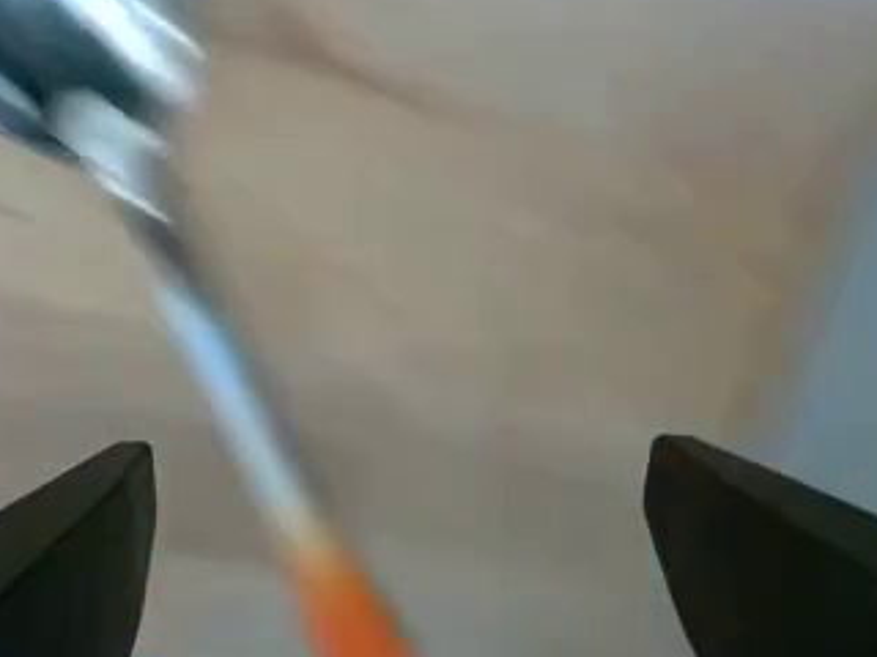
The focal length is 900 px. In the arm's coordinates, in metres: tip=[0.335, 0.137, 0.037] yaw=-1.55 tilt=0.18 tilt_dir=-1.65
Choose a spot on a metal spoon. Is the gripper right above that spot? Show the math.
Metal spoon: at (17, 15)
Where the gripper would land: (351, 348)
Error right in the picture ≈ -0.047 m
Error up in the picture ≈ 0.054 m
Picture right, in the arm's axes = (cos(yaw), sin(yaw)) = (cos(-1.55), sin(-1.55)) = (0.021, -1.000)
Picture up, in the arm's axes = (-sin(yaw), cos(yaw)) = (1.000, 0.021)
Move = error right × picture right + error up × picture up = -0.047 × (0.021, -1.000) + 0.054 × (1.000, 0.021) = (0.053, 0.048) m
Goal = tip + move = (0.335, 0.137) + (0.053, 0.048) = (0.388, 0.185) m
Distance to move = √(0.053² + 0.048²) = 0.072 m
Lined up (within 0.02 m)? 0.072 ≥ 0.02, so no
